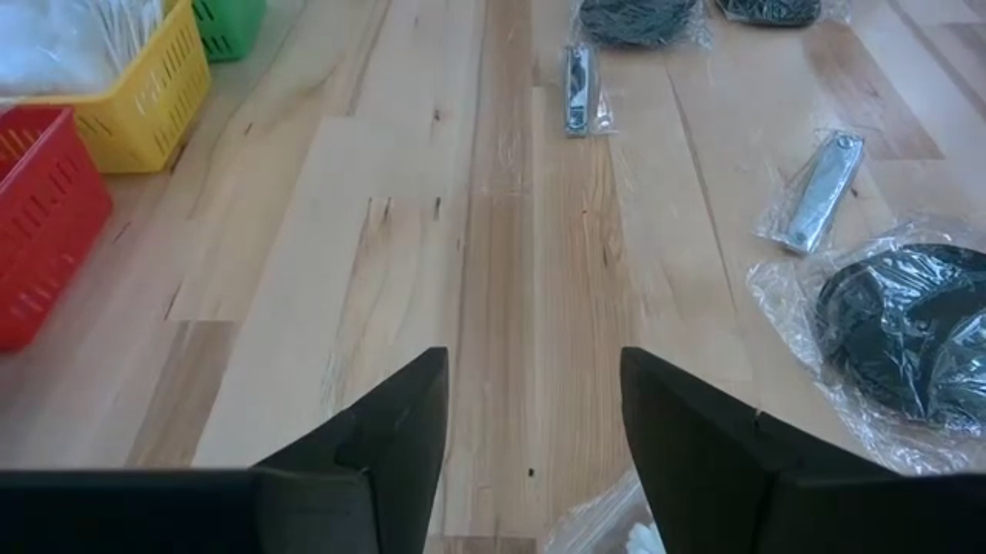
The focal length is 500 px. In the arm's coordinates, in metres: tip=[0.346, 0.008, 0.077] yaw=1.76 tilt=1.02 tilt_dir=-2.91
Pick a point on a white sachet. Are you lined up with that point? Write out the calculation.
White sachet: pixel (618, 522)
Where the gripper would land if lowered vertically: (544, 487)
Error right in the picture ≈ 0.025 m
Error up in the picture ≈ -0.012 m
Picture right, in the arm's axes = (cos(yaw), sin(yaw)) = (cos(1.76), sin(1.76)) = (-0.188, 0.982)
Picture up, in the arm's axes = (-sin(yaw), cos(yaw)) = (-0.982, -0.188)
Move = error right × picture right + error up × picture up = 0.025 × (-0.188, 0.982) + (-0.012) × (-0.982, -0.188) = (0.007, 0.027) m
New position = tip + move = (0.346, 0.008) + (0.007, 0.027) = (0.353, 0.035) m
Distance to move = √(0.007² + 0.027²) = 0.028 m
Lined up (within 0.02 m)? 0.028 ≥ 0.02, so no
